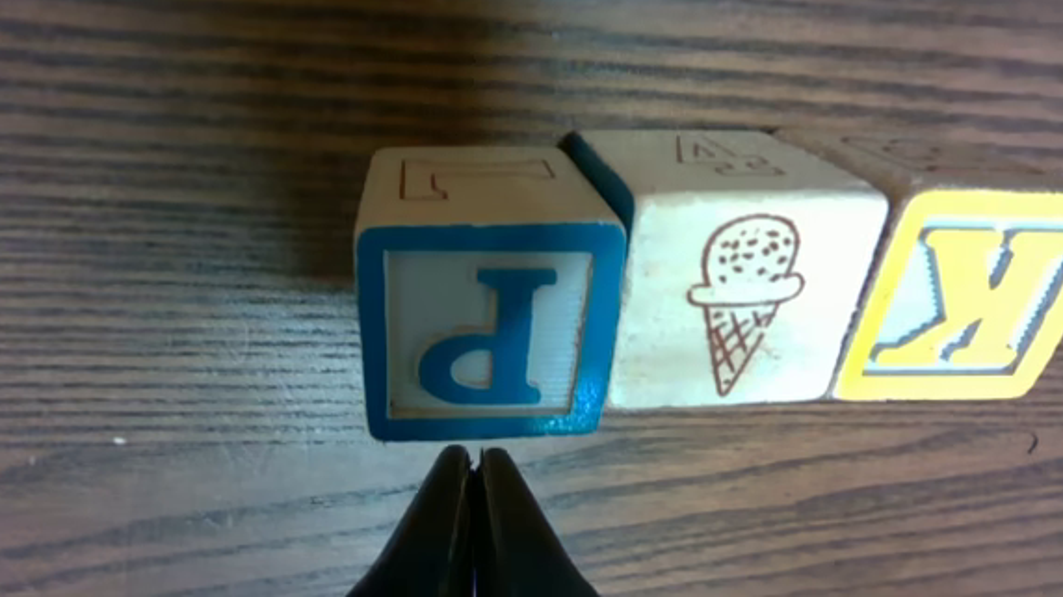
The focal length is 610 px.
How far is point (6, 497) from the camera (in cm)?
11.1
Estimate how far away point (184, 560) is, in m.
0.122
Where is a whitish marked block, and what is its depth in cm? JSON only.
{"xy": [751, 222], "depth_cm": 6.7}
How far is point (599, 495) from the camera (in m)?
0.126
